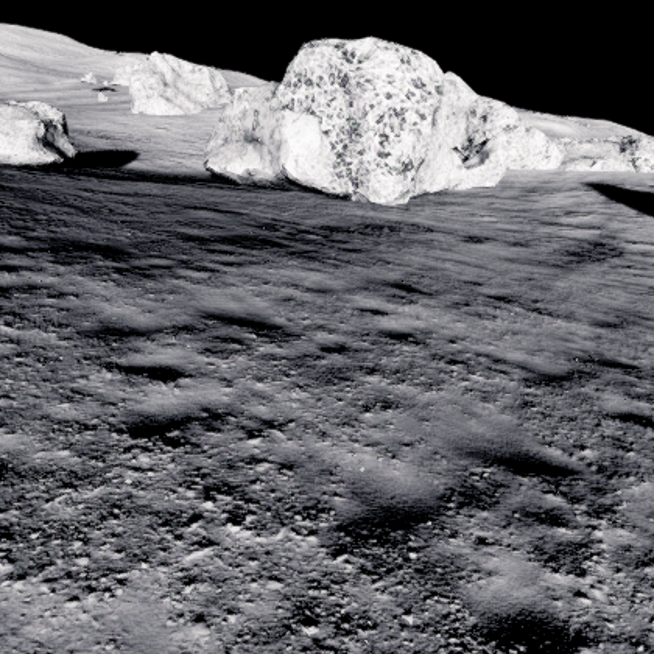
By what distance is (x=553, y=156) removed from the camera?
37006 mm

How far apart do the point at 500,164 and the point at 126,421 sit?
3230cm

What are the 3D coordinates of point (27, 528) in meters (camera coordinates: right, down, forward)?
(-1.92, 1.28, 3.40)

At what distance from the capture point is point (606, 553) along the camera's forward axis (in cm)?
401

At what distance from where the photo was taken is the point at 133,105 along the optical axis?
63142 mm

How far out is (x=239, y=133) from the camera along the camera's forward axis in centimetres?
2687

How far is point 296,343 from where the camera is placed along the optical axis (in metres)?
6.83

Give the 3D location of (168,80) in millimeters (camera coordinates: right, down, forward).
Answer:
(-20993, -33160, 64705)

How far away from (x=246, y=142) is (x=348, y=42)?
24.7ft

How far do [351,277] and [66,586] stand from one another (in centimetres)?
805

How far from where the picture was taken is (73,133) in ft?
146

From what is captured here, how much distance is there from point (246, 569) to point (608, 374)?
6.48m

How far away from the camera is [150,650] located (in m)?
2.82

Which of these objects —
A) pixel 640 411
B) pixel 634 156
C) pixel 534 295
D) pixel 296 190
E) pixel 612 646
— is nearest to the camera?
pixel 612 646

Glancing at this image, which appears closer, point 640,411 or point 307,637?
point 307,637

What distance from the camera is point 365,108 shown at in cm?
2124

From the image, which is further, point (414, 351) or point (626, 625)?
point (414, 351)

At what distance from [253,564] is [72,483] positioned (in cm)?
150

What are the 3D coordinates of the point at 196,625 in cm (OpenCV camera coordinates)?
(-72, 165, 298)

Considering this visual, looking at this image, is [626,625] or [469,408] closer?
[626,625]

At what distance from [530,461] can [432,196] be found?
25659mm

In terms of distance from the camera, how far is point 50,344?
574 cm

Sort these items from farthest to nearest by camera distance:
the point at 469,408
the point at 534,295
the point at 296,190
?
1. the point at 296,190
2. the point at 534,295
3. the point at 469,408
